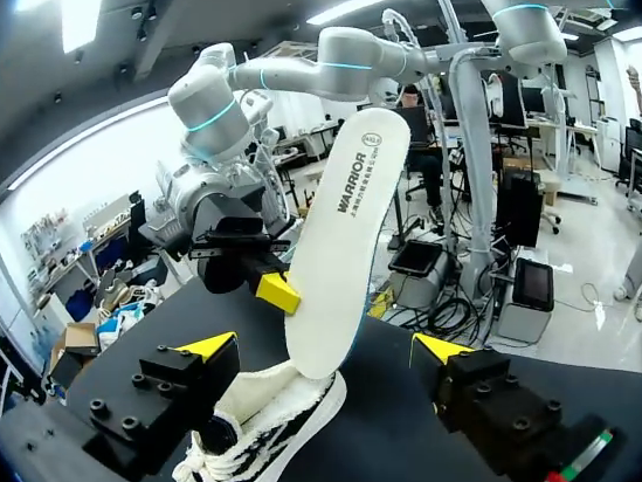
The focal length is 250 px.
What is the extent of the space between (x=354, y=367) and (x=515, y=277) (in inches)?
35.99

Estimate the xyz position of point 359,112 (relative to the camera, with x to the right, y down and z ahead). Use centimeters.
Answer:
(3.3, -11.2, 19.4)

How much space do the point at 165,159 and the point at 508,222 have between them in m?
1.471

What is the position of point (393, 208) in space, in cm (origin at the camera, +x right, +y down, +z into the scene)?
(75.9, -34.2, 251.0)

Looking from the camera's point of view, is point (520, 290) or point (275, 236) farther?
point (275, 236)

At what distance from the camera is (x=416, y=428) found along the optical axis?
7.60 inches

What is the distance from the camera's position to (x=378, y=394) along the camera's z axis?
247 millimetres

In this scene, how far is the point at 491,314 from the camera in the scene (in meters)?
0.880

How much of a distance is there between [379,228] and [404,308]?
110.8 cm

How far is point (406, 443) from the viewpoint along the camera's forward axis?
181 millimetres

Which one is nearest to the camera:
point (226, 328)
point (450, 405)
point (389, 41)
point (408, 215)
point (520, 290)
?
point (450, 405)

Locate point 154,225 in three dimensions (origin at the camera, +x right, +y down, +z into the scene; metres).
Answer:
(-0.909, -0.094, 1.134)

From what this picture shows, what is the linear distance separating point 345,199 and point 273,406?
9.79 inches

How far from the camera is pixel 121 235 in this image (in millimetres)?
3060

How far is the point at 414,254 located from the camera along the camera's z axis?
1.124 meters

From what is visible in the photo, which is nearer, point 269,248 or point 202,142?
point 269,248

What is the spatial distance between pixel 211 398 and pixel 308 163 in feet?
19.277

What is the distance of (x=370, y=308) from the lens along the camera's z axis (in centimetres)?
135.0

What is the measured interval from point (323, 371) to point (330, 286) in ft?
0.257

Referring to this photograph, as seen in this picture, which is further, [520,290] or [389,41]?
[520,290]

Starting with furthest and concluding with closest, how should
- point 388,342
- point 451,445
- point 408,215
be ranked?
point 408,215 → point 388,342 → point 451,445

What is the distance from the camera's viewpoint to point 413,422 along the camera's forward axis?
201 millimetres

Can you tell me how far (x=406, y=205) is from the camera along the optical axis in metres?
2.494
